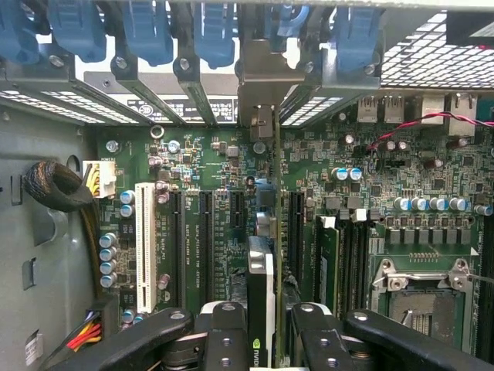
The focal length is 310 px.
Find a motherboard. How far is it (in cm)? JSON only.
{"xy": [397, 209], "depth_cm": 21.5}
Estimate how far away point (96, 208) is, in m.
0.20
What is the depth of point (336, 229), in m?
0.20
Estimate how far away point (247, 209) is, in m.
0.21
